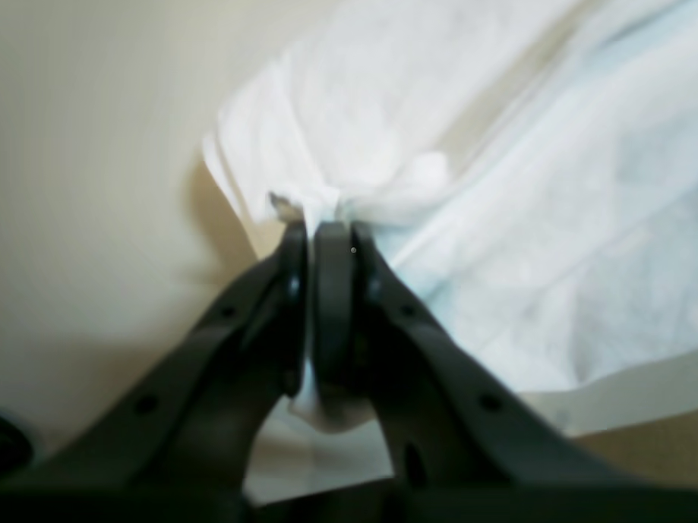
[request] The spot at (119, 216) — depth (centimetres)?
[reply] roughly 22.5 centimetres
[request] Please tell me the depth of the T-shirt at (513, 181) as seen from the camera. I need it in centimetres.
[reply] roughly 14.8 centimetres
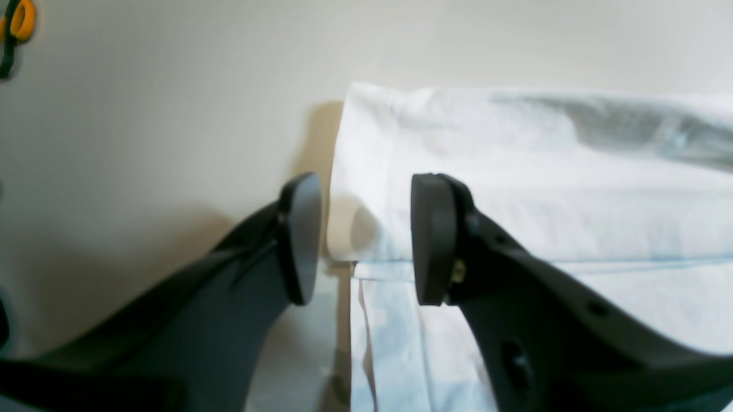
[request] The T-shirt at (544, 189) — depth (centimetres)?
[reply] roughly 16.3 centimetres
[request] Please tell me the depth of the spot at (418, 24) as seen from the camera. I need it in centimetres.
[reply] roughly 18.3 centimetres
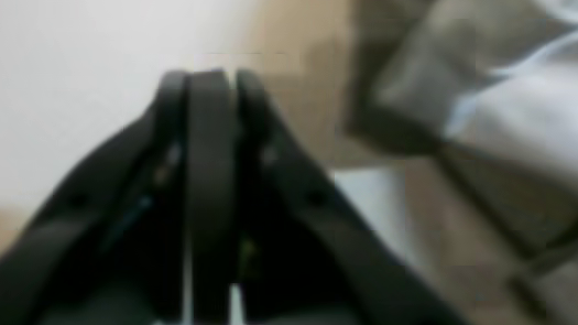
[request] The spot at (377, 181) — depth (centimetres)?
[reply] roughly 19.2 centimetres
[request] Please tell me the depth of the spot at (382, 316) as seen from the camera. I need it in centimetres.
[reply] roughly 7.0 centimetres
